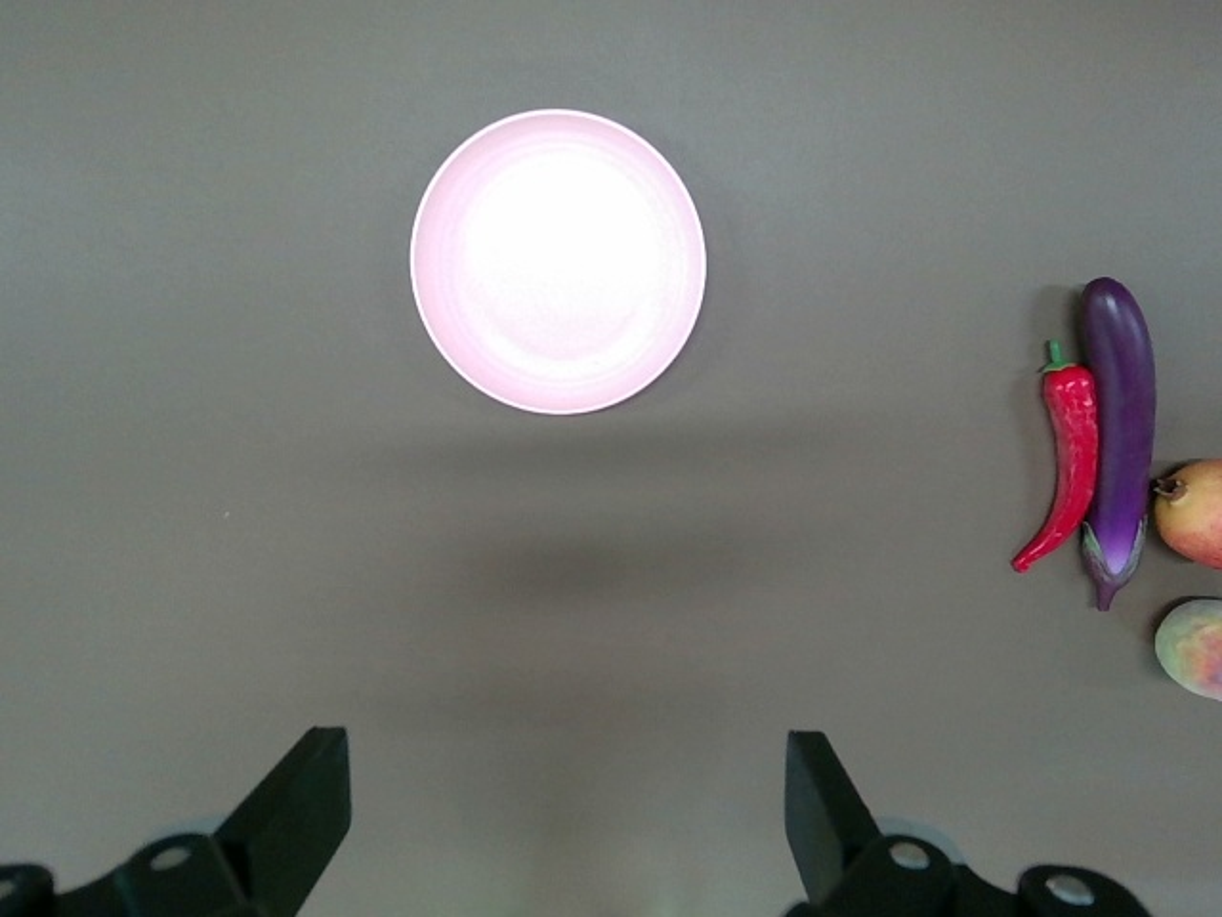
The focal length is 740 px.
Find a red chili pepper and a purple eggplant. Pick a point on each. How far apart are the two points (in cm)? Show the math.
Red chili pepper: at (1072, 402), depth ≈ 51.4 cm
Purple eggplant: at (1114, 323), depth ≈ 49.4 cm
Offset in the image plane ≈ 5.3 cm
Depth offset = 51.4 - 49.4 = 2.0 cm
Distance = √(offset in the image plane² + depth offset²) = √(5.3² + 2.0²) = 5.7 cm
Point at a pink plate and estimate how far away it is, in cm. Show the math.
Location: (558, 239)
Opposite edges: (451, 155), (663, 367)
Span in pixels = √((663 - 451)² + (367 - 155)²) = 300 px
True span ≈ 19.5 cm
Depth = focal length × true span / span in pixels = 740 × 19.5 / 300 = 48.1 cm
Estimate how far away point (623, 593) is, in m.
0.57
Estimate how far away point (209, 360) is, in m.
0.53
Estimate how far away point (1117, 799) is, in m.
0.61
